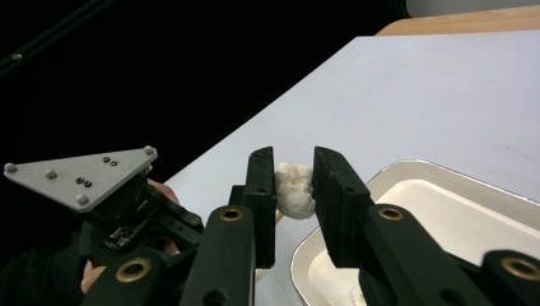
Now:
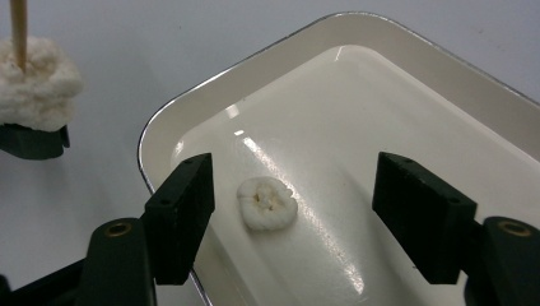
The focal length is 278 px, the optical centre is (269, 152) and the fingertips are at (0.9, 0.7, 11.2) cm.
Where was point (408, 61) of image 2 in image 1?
[449, 185]
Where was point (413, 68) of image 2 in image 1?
[454, 189]
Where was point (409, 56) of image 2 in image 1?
[448, 182]
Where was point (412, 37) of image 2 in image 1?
[444, 171]
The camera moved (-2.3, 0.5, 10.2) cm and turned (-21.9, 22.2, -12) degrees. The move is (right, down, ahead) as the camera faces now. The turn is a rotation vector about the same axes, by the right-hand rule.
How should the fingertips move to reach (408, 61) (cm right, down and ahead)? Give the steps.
Same point in image 1: (449, 185)
Lens distortion: small
Without the rotation = (449, 185) rotated by (21.9, -22.2, 12) degrees = (324, 101)
Disparity in x = 324 - 408 = -84 px
Pixels from centre = 324 - 269 = 55 px
Depth = (focal length * move right - pixels from centre * move ahead) / disparity = (278 * (-2.3) - 55 * 10.2) / (-84) = (-639.4 - 561) / (-84) = -1200.4 / (-84) = 14.3 cm
Right of the camera = (x - centre x) * depth / focal length = (408 - 269) * 14.3 / 278 = 7.2 cm
Down from the camera = (y - centre y) * depth / focal length = (61 - 152) * 14.3 / 278 = -4.7 cm
Offset = (right, down, depth) - fingertips = (7.2, -4.7, 14.3) - (0.9, 0.7, 11.2) = (6.3, -5.4, 3.1) cm
Between the fingers? no
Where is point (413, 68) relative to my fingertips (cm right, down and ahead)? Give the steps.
Same point in image 1: (454, 189)
Lens distortion: small
Without the rotation = (454, 189) rotated by (21.9, -22.2, 12) degrees = (326, 105)
Disparity in x = 326 - 413 = -87 px
Pixels from centre = 326 - 269 = 57 px
Depth = (focal length * move right - pixels from centre * move ahead) / disparity = (278 * (-2.3) - 57 * 10.2) / (-87) = (-639.4 - 581.4) / (-87) = -1220.8 / (-87) = 14.0 cm
Right of the camera = (x - centre x) * depth / focal length = (413 - 269) * 14.0 / 278 = 7.3 cm
Down from the camera = (y - centre y) * depth / focal length = (68 - 152) * 14.0 / 278 = -4.2 cm
Offset = (right, down, depth) - fingertips = (7.3, -4.2, 14.0) - (0.9, 0.7, 11.2) = (6.4, -4.9, 2.8) cm
Between the fingers? no
